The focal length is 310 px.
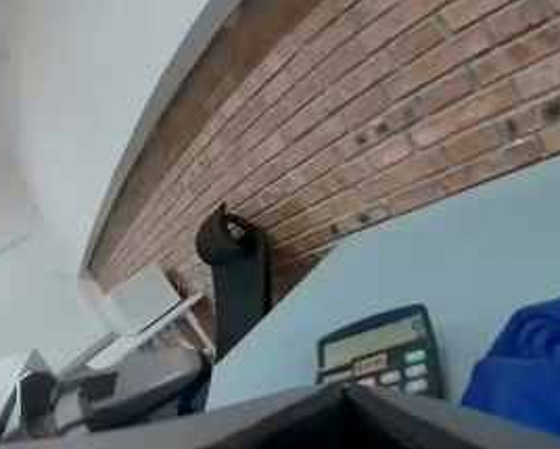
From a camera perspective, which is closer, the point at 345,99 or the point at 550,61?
the point at 550,61

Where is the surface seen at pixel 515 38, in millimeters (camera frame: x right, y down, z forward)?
(407, -346, 426)

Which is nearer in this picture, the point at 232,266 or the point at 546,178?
the point at 546,178

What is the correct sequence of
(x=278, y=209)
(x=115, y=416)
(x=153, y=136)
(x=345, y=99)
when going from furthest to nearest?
(x=153, y=136) → (x=278, y=209) → (x=345, y=99) → (x=115, y=416)

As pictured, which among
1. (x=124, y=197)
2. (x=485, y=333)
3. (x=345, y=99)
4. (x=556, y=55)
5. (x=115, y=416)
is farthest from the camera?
(x=124, y=197)

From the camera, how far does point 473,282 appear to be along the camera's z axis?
31.9 centimetres

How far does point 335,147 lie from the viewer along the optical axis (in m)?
0.776

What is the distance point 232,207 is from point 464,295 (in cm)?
92.5

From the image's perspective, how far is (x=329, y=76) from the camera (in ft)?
2.312

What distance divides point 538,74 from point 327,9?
18.40 inches

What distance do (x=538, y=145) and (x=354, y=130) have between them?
0.407 m

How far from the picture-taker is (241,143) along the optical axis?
98.5 centimetres

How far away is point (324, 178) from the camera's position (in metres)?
0.838

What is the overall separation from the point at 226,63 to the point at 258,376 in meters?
0.830

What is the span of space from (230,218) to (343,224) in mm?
377

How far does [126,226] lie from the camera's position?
191.4 centimetres

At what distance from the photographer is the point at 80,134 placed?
1421 mm

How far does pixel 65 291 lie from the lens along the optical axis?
3107mm

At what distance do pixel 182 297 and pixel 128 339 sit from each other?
14.68 inches

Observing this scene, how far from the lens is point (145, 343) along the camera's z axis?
1516 mm

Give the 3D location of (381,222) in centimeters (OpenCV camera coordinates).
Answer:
(25.8, -0.6, 78.2)

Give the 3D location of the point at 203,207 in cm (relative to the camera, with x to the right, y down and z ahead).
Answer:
(-30.2, -6.6, 127.1)

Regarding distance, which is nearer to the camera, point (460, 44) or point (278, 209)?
point (460, 44)
